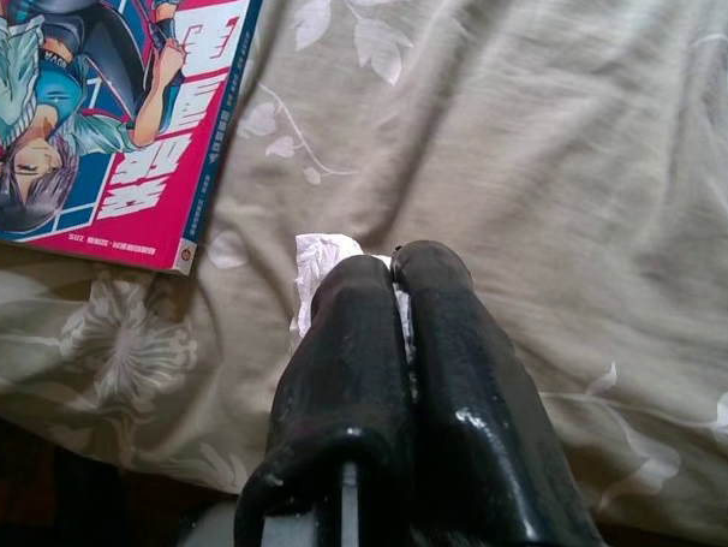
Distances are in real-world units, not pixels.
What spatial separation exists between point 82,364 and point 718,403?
0.339 m

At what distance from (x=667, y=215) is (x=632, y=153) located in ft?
0.131

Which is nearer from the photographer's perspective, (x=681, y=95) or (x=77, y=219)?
(x=77, y=219)

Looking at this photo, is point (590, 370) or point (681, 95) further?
point (681, 95)

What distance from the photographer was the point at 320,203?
0.256m

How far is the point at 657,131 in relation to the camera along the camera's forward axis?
271mm

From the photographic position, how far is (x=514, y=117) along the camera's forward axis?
0.884 ft

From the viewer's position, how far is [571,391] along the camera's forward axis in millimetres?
247

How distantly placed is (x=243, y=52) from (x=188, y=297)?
13.5 centimetres

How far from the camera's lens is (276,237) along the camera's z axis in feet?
0.815

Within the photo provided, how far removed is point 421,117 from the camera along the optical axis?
0.267 meters

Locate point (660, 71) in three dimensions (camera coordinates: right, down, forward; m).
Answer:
(0.173, -0.118, 0.276)

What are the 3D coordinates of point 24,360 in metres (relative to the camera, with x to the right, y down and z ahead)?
(-0.185, 0.047, 0.263)

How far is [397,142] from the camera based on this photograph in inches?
10.39

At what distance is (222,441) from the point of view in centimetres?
26.2

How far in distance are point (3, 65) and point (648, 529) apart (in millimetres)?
438
